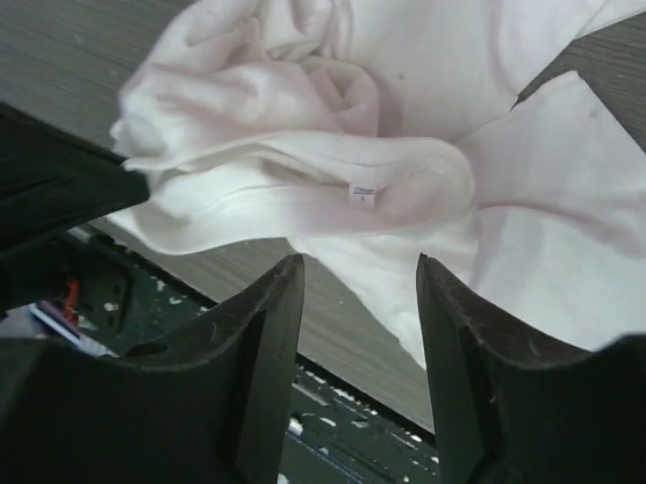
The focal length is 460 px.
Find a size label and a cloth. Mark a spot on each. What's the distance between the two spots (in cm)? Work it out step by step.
Size label: at (360, 194), depth ≈ 22.9 cm
Cloth: at (329, 112), depth ≈ 24.5 cm
Difference across the image ≈ 4.8 cm
Depth difference = 24.5 - 22.9 = 1.6 cm
Distance = sqrt(difference across the image^2 + depth difference^2) = sqrt(4.8^2 + 1.6^2) = 5.1 cm
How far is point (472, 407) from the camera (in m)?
0.07
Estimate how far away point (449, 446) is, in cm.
9.3
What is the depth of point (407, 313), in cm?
25.7
